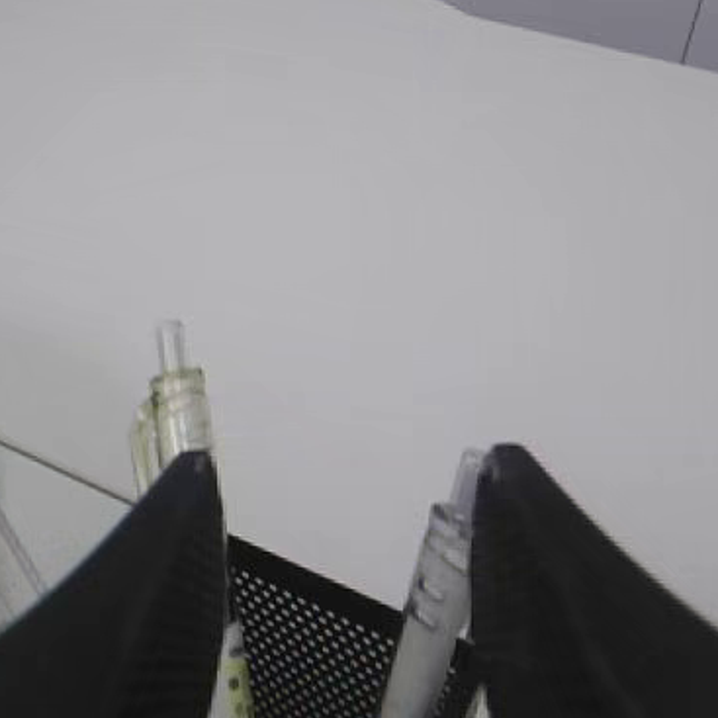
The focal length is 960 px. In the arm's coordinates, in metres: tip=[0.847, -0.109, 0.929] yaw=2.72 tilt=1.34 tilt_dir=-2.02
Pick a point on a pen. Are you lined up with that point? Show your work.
Pen: pixel (439, 599)
Where the gripper would land if it went straight down: below the picture
Gap right in the picture ≈ 0.020 m
Gap up in the picture ≈ 0.012 m
Picture right, in the arm's axes = (cos(yaw), sin(yaw)) = (cos(2.72), sin(2.72)) = (-0.912, 0.409)
Picture up, in the arm's axes = (-sin(yaw), cos(yaw)) = (-0.409, -0.912)
Move = gap right * picture right + gap up * picture up = 0.020 * (-0.912, 0.409) + 0.012 * (-0.409, -0.912) = (-0.023, -0.003) m
New position = tip + move = (0.847, -0.109) + (-0.023, -0.003) = (0.824, -0.112) m
Distance to move = sqrt((-0.023)^2 + (-0.003)^2) = 0.023 m
Lined up (within 0.02 m)? 0.023 >= 0.02, so no
